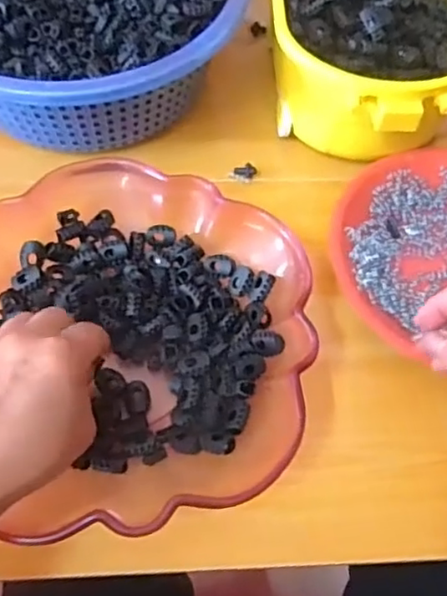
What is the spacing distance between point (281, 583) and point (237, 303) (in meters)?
0.339

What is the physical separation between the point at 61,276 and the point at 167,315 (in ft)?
0.278

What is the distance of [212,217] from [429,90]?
0.586 feet

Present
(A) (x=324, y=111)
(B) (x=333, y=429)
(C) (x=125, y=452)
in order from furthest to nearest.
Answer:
1. (A) (x=324, y=111)
2. (B) (x=333, y=429)
3. (C) (x=125, y=452)

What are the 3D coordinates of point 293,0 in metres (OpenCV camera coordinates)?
(0.056, -0.239, 0.487)

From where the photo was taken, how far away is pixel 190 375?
1.306 feet

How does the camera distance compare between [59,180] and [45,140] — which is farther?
[45,140]

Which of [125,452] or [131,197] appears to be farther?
[131,197]

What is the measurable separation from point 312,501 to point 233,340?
0.120 metres

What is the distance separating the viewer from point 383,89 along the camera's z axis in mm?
428

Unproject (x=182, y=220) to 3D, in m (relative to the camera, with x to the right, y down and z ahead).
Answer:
(-0.030, -0.057, 0.447)

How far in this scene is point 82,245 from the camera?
17.39 inches

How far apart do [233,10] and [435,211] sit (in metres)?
0.222

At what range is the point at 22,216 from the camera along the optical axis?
41.9cm

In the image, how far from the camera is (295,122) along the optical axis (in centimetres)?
50.2

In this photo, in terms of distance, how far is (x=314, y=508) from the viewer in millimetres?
406

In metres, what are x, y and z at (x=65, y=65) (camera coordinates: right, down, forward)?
(-0.111, -0.164, 0.428)

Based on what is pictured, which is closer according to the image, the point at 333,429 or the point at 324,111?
the point at 333,429

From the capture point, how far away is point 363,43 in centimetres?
45.1

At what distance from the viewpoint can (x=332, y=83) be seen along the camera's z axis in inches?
17.19

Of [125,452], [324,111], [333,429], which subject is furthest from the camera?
[324,111]

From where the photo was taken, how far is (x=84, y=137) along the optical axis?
478 millimetres

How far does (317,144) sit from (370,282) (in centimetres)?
13.7
